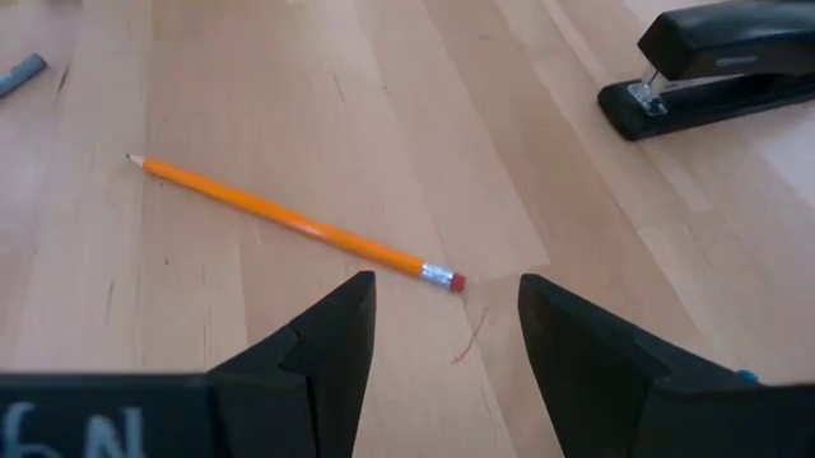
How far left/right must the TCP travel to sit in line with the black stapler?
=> Right by 5.6 inches
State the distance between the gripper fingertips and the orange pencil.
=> 4.4 inches
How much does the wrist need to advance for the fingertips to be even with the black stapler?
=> 4.6 inches
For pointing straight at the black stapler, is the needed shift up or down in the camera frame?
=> Up
